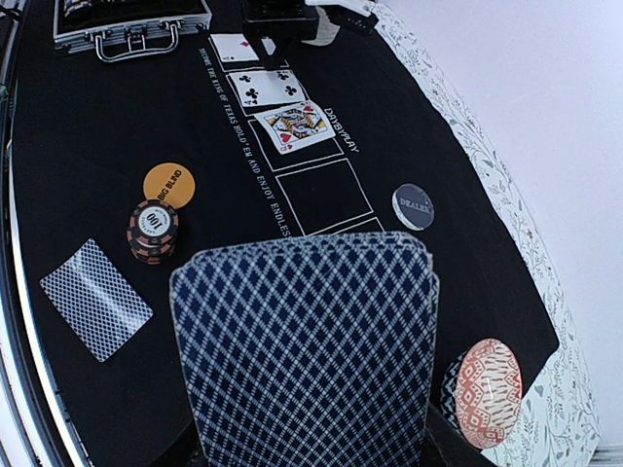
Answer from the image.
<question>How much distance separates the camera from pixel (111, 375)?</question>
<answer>About 8.0 inches.</answer>
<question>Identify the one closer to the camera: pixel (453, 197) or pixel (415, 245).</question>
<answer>Pixel (415, 245).</answer>
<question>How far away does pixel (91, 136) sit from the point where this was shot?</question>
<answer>About 10.4 inches.</answer>
